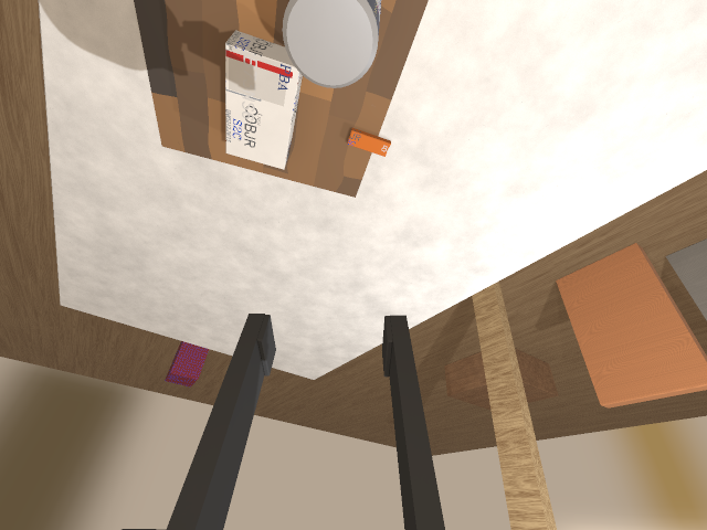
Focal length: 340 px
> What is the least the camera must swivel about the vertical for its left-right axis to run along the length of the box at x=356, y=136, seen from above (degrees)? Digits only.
18
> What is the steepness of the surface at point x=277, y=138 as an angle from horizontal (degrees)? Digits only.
0
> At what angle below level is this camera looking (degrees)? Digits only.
38
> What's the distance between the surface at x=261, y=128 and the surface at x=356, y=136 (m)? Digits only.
0.12
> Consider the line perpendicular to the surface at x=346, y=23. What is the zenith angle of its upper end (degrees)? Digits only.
0
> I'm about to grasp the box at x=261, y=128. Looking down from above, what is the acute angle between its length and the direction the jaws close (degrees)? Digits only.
74
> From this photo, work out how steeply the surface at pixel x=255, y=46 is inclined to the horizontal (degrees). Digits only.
90
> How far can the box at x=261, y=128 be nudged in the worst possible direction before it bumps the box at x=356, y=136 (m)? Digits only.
0.07
